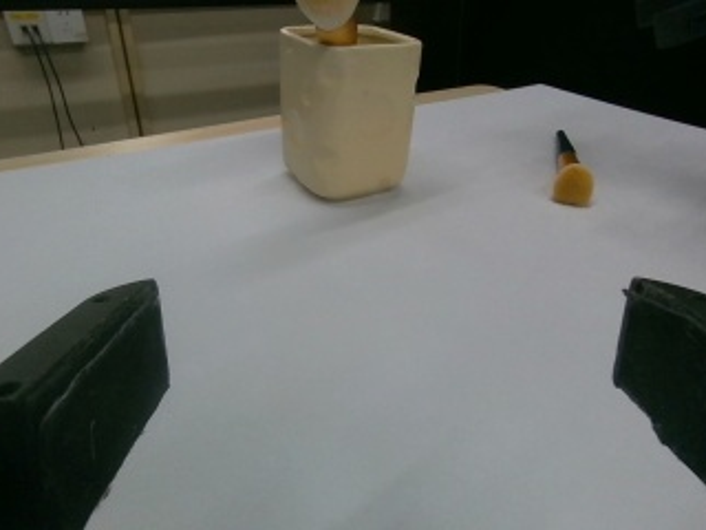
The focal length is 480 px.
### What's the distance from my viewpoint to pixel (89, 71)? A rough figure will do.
127 centimetres, roughly.

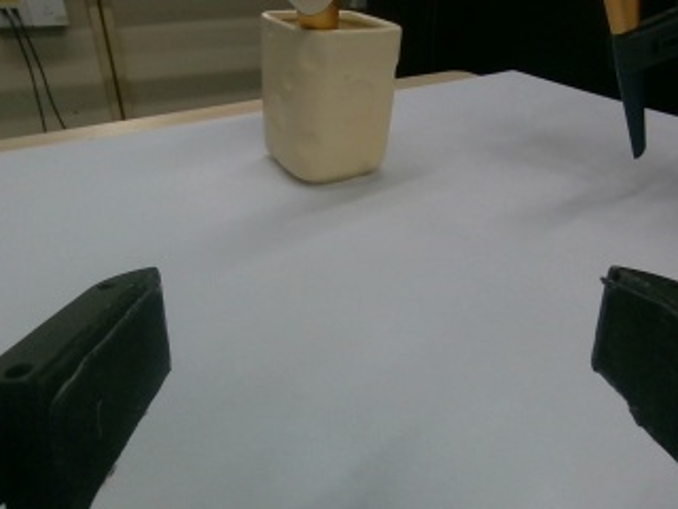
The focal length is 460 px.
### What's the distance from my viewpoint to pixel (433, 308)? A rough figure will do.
24 centimetres, roughly.

